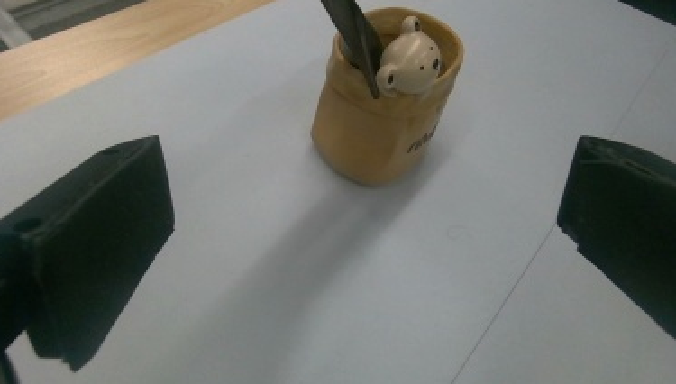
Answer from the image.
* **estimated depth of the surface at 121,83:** 27.9 cm.
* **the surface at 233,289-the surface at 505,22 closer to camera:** The surface at 233,289.
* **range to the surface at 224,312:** 19.8 cm.
